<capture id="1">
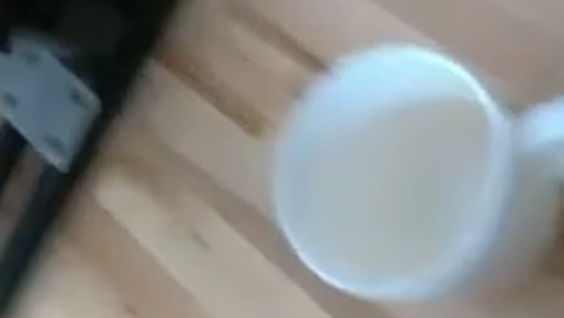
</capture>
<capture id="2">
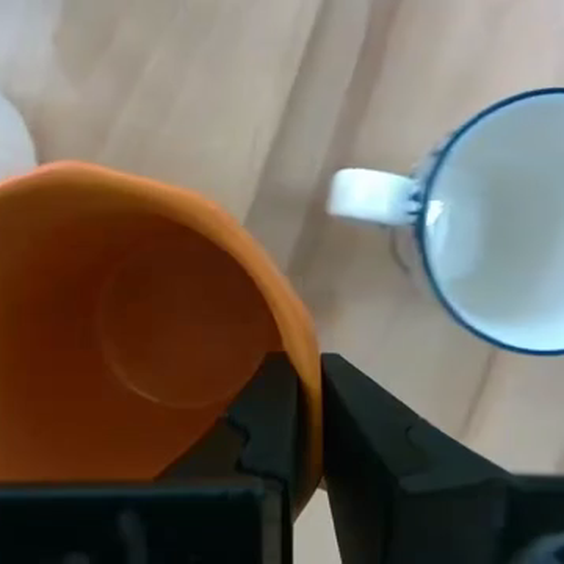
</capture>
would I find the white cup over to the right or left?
right
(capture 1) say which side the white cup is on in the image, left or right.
right
